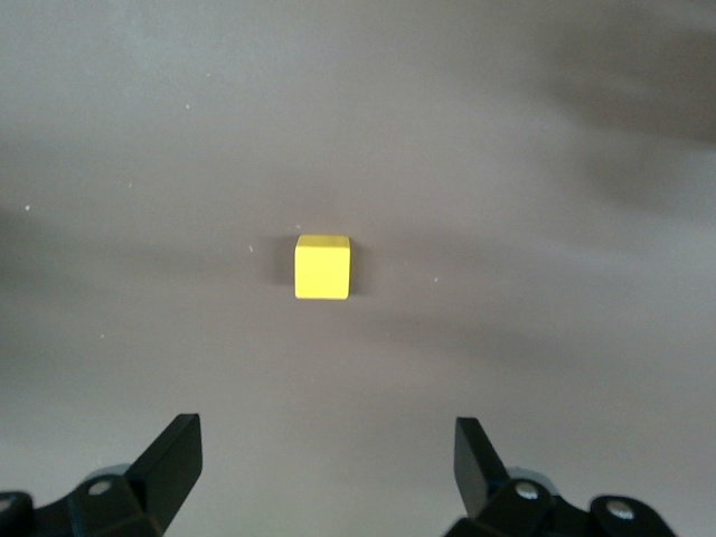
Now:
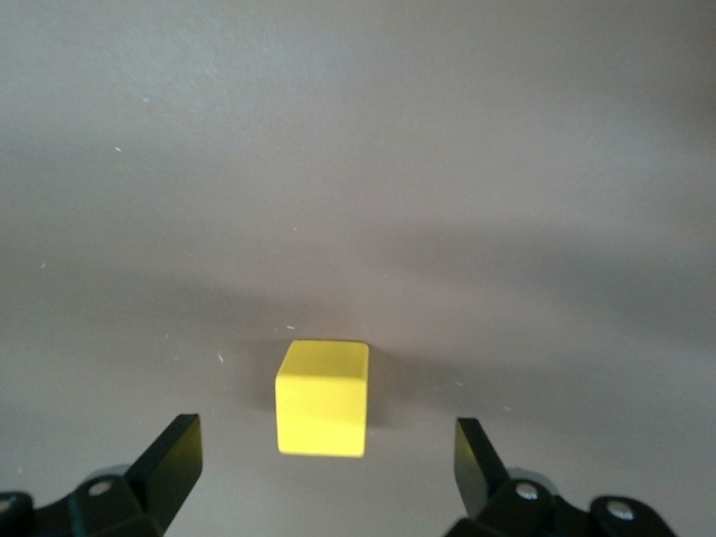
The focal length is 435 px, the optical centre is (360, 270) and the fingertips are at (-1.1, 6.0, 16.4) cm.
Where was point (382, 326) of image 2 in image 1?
[359, 225]
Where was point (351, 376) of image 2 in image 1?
[342, 246]
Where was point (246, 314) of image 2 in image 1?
[269, 218]
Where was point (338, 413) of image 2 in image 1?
[333, 270]
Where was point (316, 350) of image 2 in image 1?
[317, 237]
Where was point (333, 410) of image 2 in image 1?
[330, 268]
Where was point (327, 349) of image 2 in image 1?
[324, 237]
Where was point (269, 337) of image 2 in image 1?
[284, 234]
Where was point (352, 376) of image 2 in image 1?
[343, 246]
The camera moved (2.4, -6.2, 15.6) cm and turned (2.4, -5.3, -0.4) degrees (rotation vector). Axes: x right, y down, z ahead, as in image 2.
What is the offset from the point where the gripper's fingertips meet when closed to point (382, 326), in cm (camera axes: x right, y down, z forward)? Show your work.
Same point in image 1: (359, 225)
Lens distortion: small
Corrected for the turn = (359, 225) rotated by (-2.4, 5.3, 0.4) degrees = (400, 243)
Disparity in y = 243 - 326 = -83 px
Pixels from centre = 243 - 270 = -27 px
Depth = (focal length * move down - pixels from centre * move ahead) / disparity = (435 * (-6.2) - (-27) * 15.6) / (-83) = (-2697 - (-421.2)) / (-83) = -2275.8 / (-83) = 27.4 cm
Right of the camera = (x - centre x) * depth / focal length = (382 - 360) * 27.4 / 435 = 1.4 cm
Down from the camera = (y - centre y) * depth / focal length = (326 - 270) * 27.4 / 435 = 3.5 cm
Offset = (right, down, depth) - fingertips = (1.4, 3.5, 27.4) - (-1.1, 6.0, 16.4) = (2.5, -2.5, 11.0) cm
Would closing now pinch that exact spot? no
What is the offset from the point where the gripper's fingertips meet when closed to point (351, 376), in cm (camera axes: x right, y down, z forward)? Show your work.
Same point in image 1: (342, 246)
Lens distortion: small
Corrected for the turn = (342, 246) rotated by (-2.4, 5.3, 0.4) degrees = (382, 264)
Disparity in y = 264 - 376 = -112 px
Pixels from centre = 264 - 270 = -6 px
Depth = (focal length * move down - pixels from centre * move ahead) / disparity = (435 * (-6.2) - (-6) * 15.6) / (-112) = (-2697 - (-93.6)) / (-112) = -2603.4 / (-112) = 23.2 cm
Right of the camera = (x - centre x) * depth / focal length = (351 - 360) * 23.2 / 435 = -0.5 cm
Down from the camera = (y - centre y) * depth / focal length = (376 - 270) * 23.2 / 435 = 5.7 cm
Offset = (right, down, depth) - fingertips = (-0.5, 5.7, 23.2) - (-1.1, 6.0, 16.4) = (0.6, -0.3, 6.8) cm
Would closing now pinch that exact spot? no
